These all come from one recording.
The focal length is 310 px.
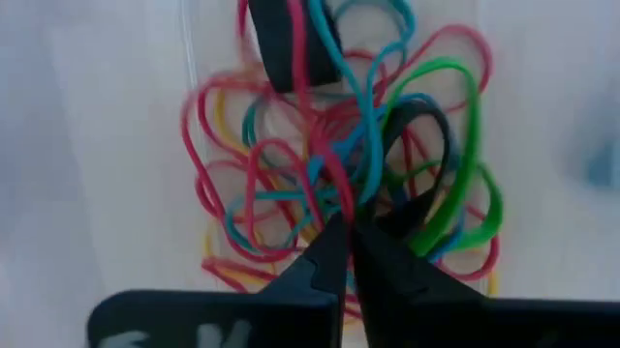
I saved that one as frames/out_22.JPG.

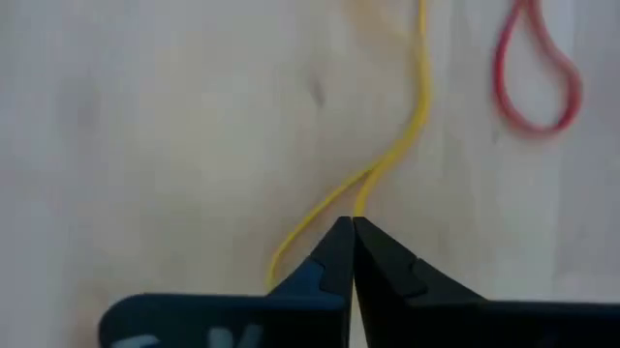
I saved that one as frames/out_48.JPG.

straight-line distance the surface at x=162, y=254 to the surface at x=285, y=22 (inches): 4
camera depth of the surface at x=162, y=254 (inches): 4
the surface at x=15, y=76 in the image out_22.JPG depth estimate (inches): 6
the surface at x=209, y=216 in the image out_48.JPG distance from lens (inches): 4
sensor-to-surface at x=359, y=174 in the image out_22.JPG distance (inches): 4
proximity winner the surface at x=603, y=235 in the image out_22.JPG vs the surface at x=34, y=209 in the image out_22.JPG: surface at x=603, y=235 in the image out_22.JPG
